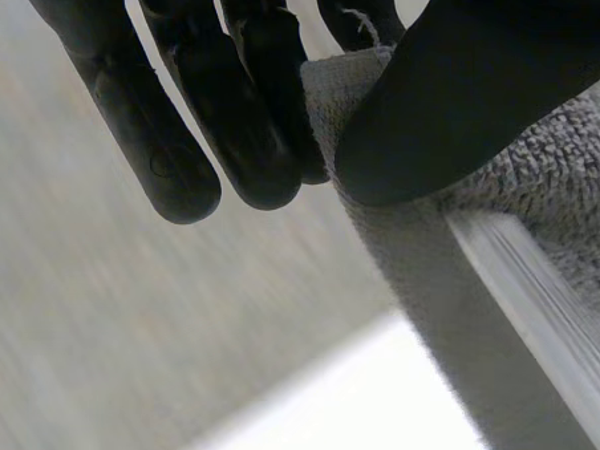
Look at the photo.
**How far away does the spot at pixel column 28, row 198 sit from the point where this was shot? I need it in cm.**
54.9cm

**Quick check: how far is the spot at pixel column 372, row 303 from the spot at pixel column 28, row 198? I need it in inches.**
16.0in

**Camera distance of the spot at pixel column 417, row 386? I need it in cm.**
49.7cm

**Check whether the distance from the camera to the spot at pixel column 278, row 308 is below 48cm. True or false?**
False

